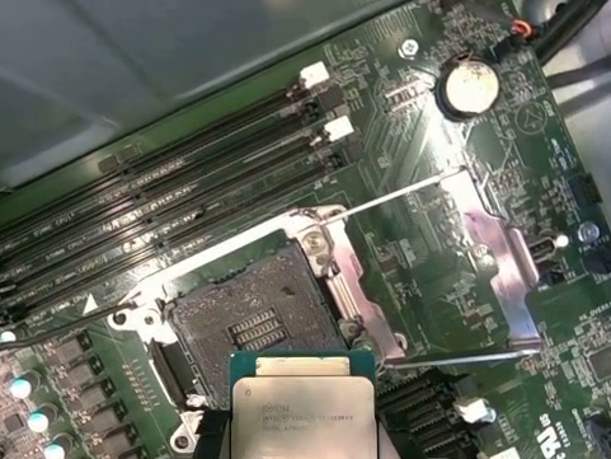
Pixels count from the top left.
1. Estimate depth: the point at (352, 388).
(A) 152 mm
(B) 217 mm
A
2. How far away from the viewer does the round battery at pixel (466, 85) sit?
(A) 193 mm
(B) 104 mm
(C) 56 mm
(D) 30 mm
A
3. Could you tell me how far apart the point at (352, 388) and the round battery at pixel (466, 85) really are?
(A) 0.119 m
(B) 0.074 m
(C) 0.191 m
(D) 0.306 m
A
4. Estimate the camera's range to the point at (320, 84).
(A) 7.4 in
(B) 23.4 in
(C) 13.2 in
A
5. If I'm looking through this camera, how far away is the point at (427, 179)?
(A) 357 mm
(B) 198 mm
B
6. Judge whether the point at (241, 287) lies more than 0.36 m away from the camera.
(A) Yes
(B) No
B
